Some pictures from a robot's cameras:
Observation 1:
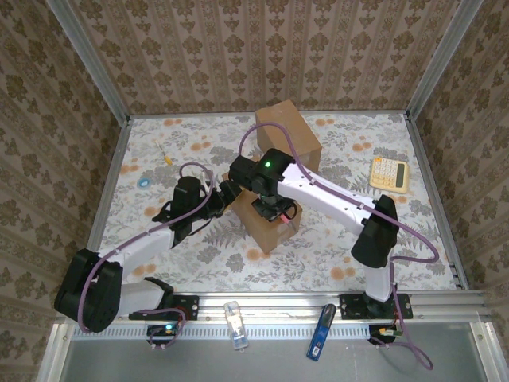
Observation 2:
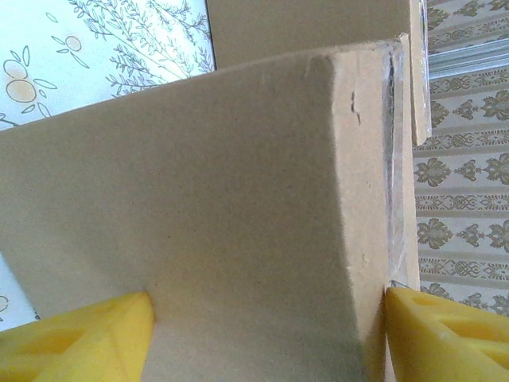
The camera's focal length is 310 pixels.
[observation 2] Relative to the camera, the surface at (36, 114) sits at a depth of 16 cm.
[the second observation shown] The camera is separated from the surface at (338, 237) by 6 cm.
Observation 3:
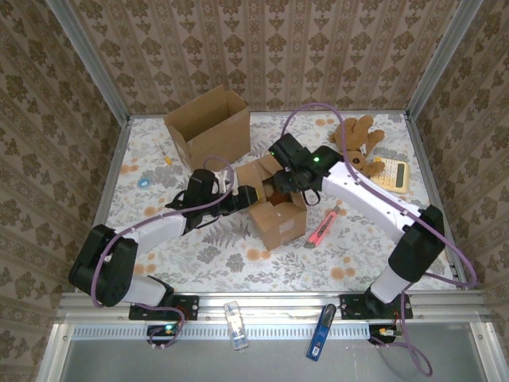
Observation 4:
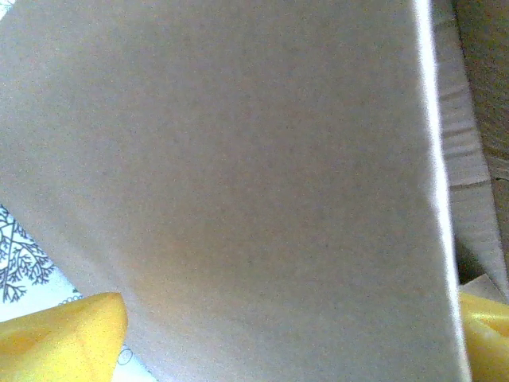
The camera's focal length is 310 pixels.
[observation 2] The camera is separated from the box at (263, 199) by 7 cm.
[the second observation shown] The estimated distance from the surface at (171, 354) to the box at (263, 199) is 7 cm.
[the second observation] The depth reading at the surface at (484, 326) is 7 cm.
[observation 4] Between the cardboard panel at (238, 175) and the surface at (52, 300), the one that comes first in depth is the cardboard panel at (238, 175).
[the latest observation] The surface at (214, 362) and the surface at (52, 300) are 9 cm apart.
